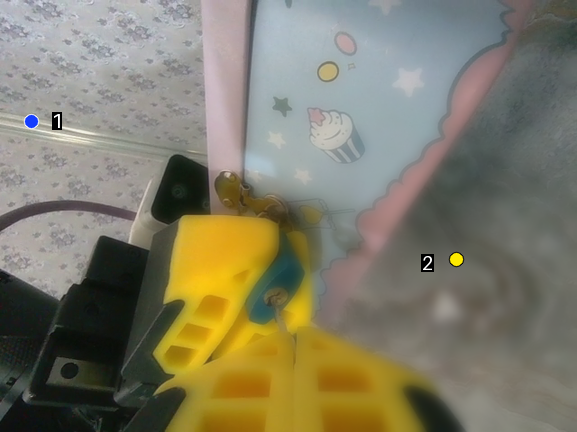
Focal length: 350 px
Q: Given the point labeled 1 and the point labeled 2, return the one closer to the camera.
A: the point labeled 2
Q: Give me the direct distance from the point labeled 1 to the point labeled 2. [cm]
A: 88.0 cm
